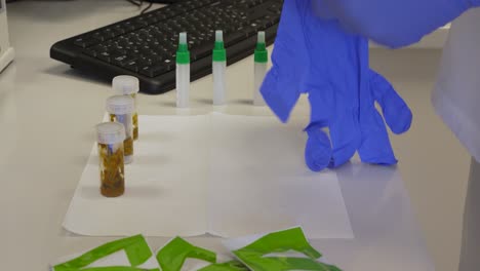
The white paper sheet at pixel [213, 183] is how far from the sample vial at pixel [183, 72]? About 0.23 m apart.
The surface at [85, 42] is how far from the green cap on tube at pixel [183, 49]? About 0.18 m apart.
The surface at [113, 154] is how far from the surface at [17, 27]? About 0.58 m apart.
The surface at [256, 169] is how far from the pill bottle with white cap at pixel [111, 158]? About 0.17 m apart.
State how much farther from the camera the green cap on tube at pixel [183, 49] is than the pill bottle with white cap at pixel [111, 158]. It's 0.22 m deeper.
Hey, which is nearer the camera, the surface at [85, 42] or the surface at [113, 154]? The nearer one is the surface at [113, 154].
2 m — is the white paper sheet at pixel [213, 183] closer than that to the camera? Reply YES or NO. YES
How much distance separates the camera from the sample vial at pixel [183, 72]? About 1.56 m.
